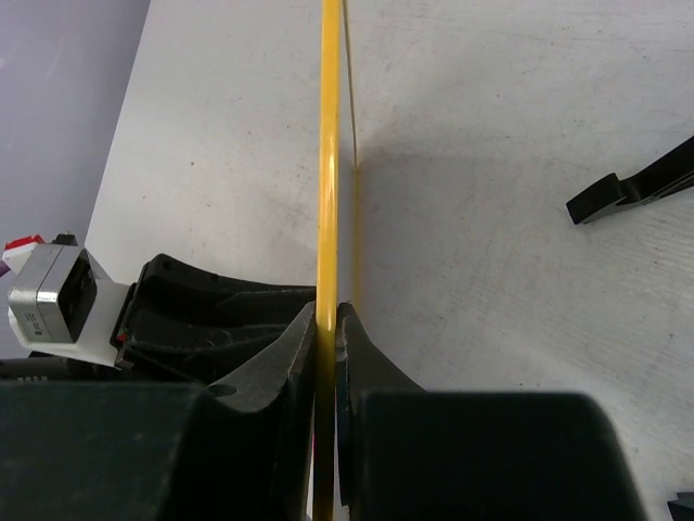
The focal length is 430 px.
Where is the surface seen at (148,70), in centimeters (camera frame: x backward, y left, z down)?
(-60.2, 28.5, -28.1)

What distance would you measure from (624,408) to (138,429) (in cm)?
24.9

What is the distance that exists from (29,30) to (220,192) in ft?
1.327

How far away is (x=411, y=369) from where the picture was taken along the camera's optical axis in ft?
0.966

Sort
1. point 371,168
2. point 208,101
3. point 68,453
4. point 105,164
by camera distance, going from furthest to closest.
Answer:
point 105,164, point 208,101, point 371,168, point 68,453

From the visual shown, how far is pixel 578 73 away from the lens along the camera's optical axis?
0.243m

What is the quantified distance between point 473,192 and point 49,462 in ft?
0.904

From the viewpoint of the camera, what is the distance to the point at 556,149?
247 millimetres

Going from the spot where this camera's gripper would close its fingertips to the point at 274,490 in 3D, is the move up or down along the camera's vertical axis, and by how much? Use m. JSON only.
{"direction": "down", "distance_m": 0.022}

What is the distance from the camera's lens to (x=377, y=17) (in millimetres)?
342

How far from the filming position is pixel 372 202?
1.080 ft

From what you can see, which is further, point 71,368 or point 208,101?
point 208,101

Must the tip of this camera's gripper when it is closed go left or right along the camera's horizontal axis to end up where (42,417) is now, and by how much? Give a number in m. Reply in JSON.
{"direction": "left", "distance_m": 0.018}

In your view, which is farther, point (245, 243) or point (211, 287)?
point (245, 243)

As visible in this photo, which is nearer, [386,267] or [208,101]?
[386,267]

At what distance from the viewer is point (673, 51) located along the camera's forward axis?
0.708ft

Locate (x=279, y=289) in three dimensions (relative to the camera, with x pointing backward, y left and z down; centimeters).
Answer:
(-29.1, 4.6, 1.5)

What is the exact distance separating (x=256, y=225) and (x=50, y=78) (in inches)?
18.21

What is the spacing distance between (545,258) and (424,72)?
0.163m

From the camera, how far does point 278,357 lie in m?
0.097

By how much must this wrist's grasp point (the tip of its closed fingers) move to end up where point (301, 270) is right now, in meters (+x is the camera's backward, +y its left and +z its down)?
(-0.221, 0.033, -0.013)

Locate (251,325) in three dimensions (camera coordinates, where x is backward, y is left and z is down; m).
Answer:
(-0.295, 0.067, 0.040)

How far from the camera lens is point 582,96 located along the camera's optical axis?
0.791ft

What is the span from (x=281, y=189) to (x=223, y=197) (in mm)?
91

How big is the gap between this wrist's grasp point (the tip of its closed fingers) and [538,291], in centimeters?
15.3

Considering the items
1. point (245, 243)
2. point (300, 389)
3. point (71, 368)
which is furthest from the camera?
point (245, 243)

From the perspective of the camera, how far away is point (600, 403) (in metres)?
0.222
